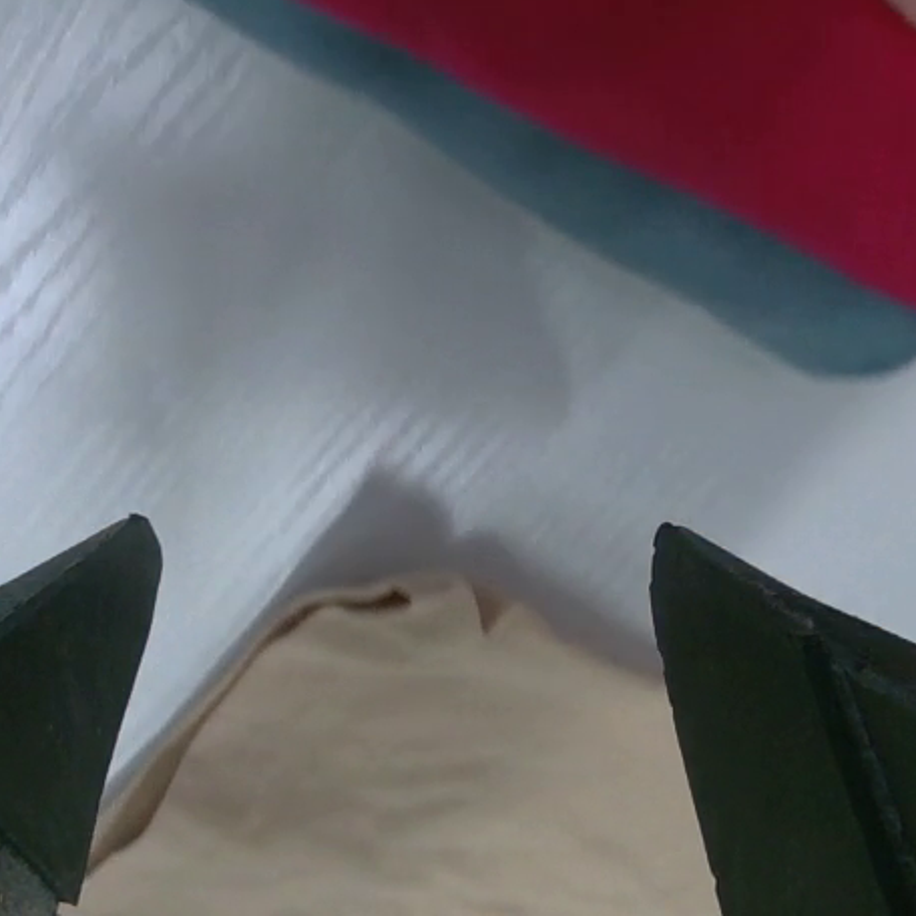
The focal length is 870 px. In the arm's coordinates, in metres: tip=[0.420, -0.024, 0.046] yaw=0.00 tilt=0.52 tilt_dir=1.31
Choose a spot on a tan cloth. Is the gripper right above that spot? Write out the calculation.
Tan cloth: at (424, 770)
Going straight down, the gripper lands at: (378, 471)
Error right in the picture: about 0.012 m
Error up in the picture: about -0.082 m
Picture right, in the arm's axes = (cos(yaw), sin(yaw)) = (cos(0.00), sin(0.00)) = (1.000, 0.000)
Picture up, in the arm's axes = (-sin(yaw), cos(yaw)) = (0.000, 1.000)
Move = error right * picture right + error up * picture up = 0.012 * (1.000, 0.000) + (-0.082) * (0.000, 1.000) = (0.012, -0.082) m
Target = tip + move = (0.420, -0.024) + (0.012, -0.082) = (0.432, -0.106) m
Length of the move = sqrt(0.012^2 + (-0.082)^2) = 0.083 m
Lined up (within 0.02 m)? 0.083 >= 0.02, so no
